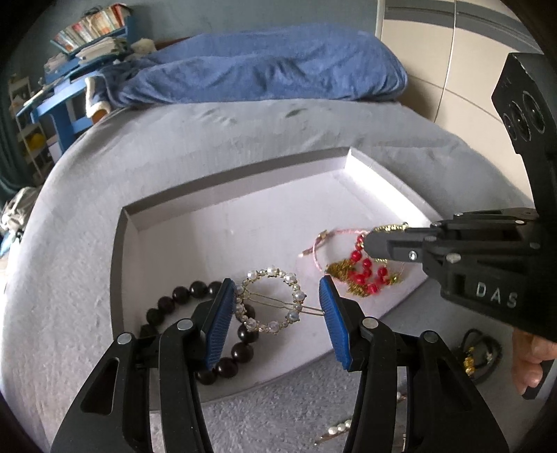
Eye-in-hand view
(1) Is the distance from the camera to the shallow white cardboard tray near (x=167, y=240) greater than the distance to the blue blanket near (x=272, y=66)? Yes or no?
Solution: no
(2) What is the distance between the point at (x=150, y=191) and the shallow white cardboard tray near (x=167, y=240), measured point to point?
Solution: 4.3 in
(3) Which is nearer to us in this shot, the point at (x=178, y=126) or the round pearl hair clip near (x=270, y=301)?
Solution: the round pearl hair clip near (x=270, y=301)
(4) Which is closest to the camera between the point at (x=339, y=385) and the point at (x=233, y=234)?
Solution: the point at (x=339, y=385)
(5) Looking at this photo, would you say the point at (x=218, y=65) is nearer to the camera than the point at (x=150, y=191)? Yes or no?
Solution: no
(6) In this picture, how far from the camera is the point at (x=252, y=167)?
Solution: 8.9 in
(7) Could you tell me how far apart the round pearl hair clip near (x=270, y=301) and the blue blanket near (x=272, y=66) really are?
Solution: 33.1 in
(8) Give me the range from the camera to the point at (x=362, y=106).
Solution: 25.4 in
